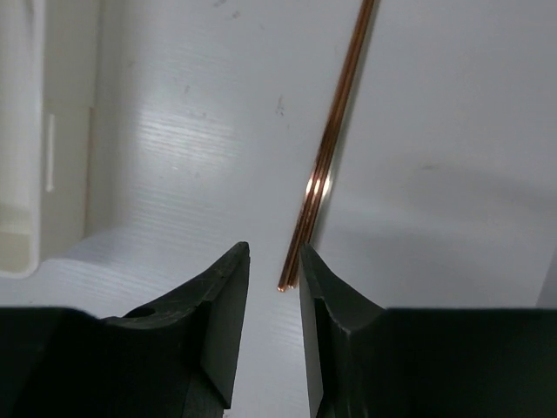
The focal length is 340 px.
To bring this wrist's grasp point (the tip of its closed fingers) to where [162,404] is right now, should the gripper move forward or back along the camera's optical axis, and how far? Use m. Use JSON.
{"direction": "back", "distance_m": 0.092}

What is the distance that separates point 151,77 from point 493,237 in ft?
0.947

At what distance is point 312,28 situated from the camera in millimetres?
249

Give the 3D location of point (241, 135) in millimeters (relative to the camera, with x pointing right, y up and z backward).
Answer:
(-34, 54, -259)

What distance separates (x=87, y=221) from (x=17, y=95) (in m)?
0.107

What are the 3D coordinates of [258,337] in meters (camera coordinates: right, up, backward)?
(-0.022, -0.107, -0.278)

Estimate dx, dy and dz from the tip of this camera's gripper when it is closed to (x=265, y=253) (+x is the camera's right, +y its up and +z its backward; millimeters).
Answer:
(-11, -18, -120)

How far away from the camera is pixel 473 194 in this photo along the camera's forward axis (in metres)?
0.260

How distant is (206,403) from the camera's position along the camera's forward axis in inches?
3.07

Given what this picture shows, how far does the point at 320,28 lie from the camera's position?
0.249 meters

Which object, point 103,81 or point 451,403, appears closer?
point 451,403

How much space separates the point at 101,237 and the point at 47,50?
0.450 feet

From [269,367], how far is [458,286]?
0.545ft

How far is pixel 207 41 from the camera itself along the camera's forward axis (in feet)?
0.826

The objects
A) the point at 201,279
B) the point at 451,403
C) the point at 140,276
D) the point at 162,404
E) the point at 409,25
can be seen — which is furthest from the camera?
the point at 140,276

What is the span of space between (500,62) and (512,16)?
3.2 centimetres

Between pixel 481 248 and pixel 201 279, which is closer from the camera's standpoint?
pixel 201 279

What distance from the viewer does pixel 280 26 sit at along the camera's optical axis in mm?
249

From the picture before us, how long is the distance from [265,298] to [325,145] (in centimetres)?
12.9

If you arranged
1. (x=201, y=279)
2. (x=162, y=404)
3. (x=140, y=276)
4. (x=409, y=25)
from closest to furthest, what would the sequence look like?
(x=162, y=404) < (x=201, y=279) < (x=409, y=25) < (x=140, y=276)

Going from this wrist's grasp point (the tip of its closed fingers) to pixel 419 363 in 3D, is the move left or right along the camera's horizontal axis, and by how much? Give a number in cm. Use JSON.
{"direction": "right", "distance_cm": 1.8}

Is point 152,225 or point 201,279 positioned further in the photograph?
point 152,225

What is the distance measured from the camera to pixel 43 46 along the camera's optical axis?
19.9cm

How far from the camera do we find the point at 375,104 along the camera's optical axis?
25.4cm

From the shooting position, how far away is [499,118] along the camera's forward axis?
0.252m

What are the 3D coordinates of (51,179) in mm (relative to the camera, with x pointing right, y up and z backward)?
(-153, 17, -220)

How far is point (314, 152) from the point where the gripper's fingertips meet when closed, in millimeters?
128
